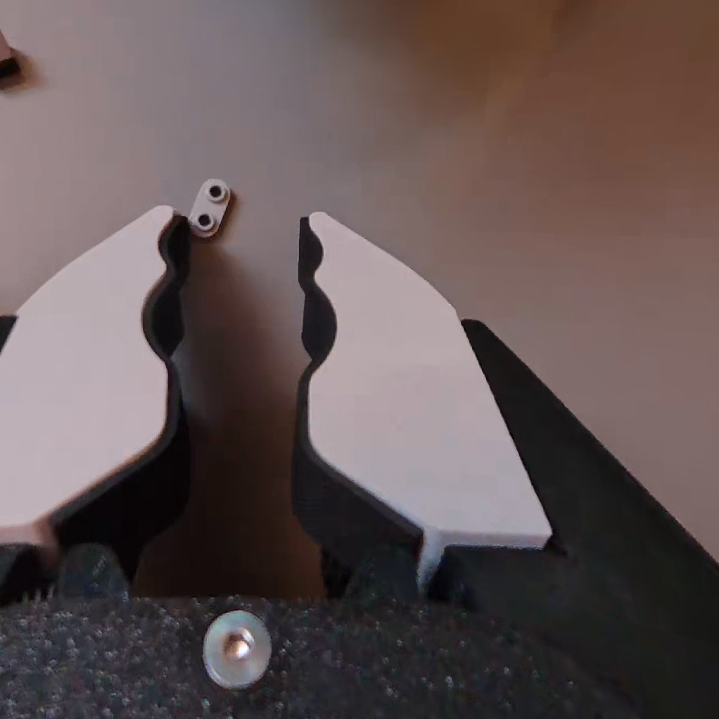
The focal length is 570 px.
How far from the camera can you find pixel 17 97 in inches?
4.75

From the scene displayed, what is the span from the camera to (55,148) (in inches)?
4.91

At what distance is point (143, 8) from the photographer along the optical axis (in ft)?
0.43

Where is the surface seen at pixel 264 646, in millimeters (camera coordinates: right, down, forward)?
(-9, 25, 55)

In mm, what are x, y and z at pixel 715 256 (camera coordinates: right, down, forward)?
(104, -34, 192)

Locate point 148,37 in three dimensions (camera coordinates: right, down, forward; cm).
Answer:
(-5.6, -8.6, 13.1)

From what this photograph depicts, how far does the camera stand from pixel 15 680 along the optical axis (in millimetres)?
47

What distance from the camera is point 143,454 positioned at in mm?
69

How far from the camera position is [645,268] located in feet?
0.60

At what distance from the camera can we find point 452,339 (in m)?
0.10

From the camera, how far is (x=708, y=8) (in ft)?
0.63

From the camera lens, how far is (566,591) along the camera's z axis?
0.07 m
